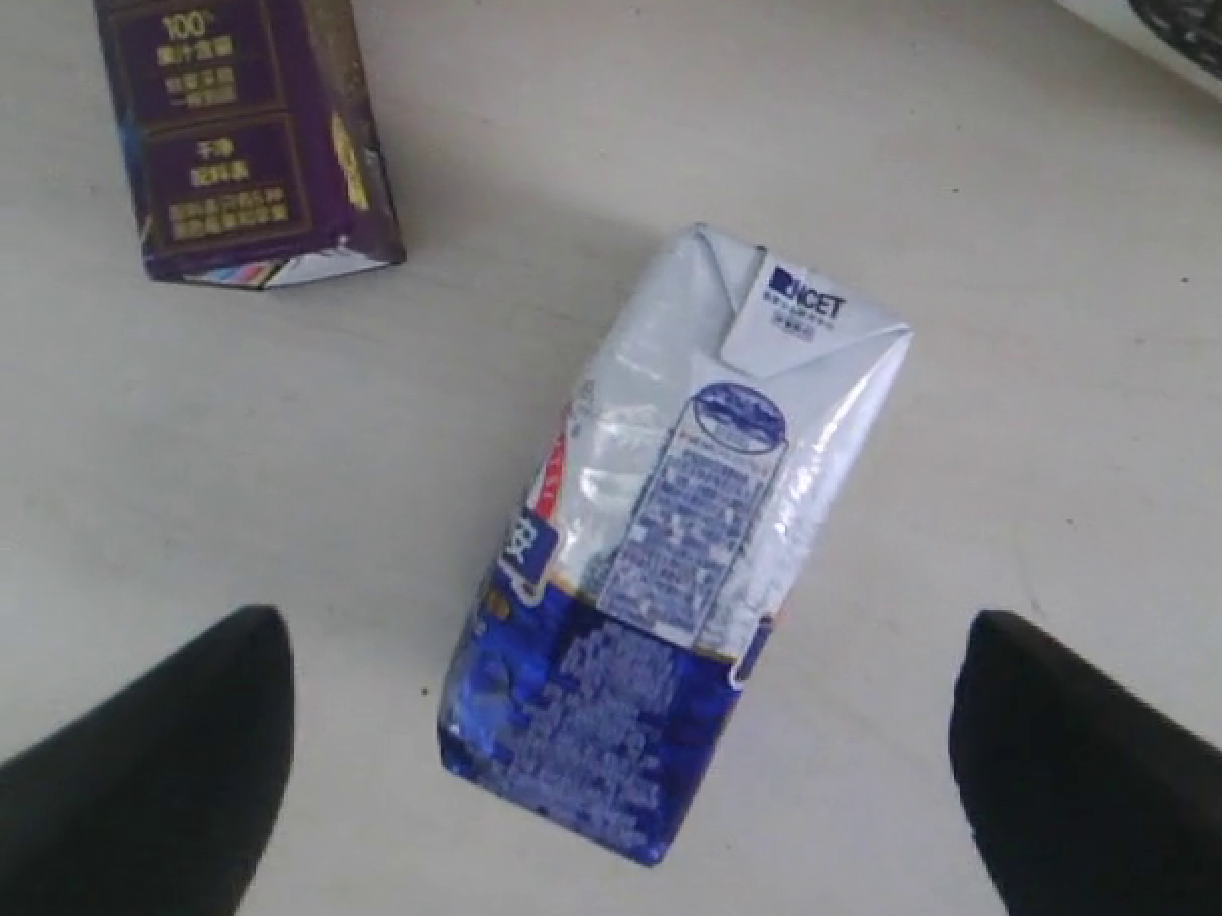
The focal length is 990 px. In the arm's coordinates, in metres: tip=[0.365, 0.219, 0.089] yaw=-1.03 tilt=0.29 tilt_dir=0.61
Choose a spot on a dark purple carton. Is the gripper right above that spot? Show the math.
Dark purple carton: at (232, 123)
Spot straight below the gripper: (638, 589)
Gap right in the picture ≈ -0.067 m
Gap up in the picture ≈ 0.074 m
Picture right, in the arm's axes = (cos(yaw), sin(yaw)) = (cos(-1.03), sin(-1.03)) = (0.515, -0.857)
Picture up, in the arm's axes = (-sin(yaw), cos(yaw)) = (0.857, 0.515)
Move = gap right · picture right + gap up · picture up = -0.067 · (0.515, -0.857) + 0.074 · (0.857, 0.515) = (0.029, 0.096) m
Target = tip + move = (0.365, 0.219) + (0.029, 0.096) = (0.394, 0.315) m
Distance to move = √(0.029² + 0.096²) = 0.100 m
Lined up (within 0.02 m)? 0.100 ≥ 0.02, so no
